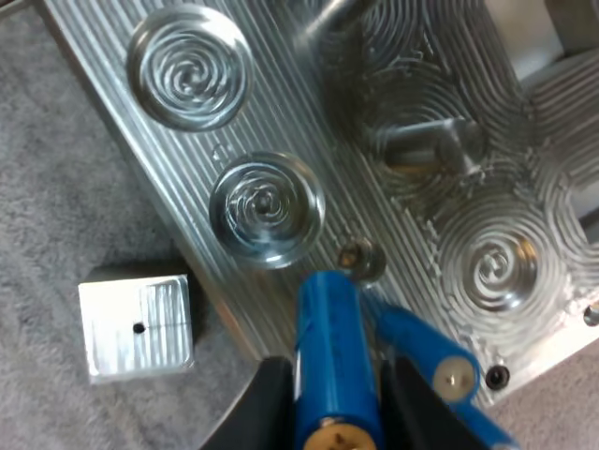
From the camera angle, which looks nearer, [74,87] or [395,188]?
[395,188]

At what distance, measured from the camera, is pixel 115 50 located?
18.4cm

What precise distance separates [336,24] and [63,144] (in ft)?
0.402

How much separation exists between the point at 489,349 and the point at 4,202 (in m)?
0.203

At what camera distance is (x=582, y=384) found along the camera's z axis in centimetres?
30.2

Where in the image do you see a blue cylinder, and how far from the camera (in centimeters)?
(328, 352), 10.3 centimeters

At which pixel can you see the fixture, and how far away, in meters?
[449, 142], 0.164 meters

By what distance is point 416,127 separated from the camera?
0.183 m

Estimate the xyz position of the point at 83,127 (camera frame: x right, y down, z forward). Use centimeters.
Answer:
(-9.2, -4.4, 23.7)

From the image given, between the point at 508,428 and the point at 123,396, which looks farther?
the point at 508,428

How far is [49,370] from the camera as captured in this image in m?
0.245

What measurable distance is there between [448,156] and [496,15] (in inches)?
3.48

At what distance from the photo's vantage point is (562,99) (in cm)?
21.7

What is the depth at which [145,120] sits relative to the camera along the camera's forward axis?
0.188 metres

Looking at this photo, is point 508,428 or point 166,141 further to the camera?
point 508,428

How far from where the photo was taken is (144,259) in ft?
0.813

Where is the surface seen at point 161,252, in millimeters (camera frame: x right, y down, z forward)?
(-64, 8, 249)

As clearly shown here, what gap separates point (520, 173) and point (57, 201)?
0.186m

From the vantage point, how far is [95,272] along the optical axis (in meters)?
0.236
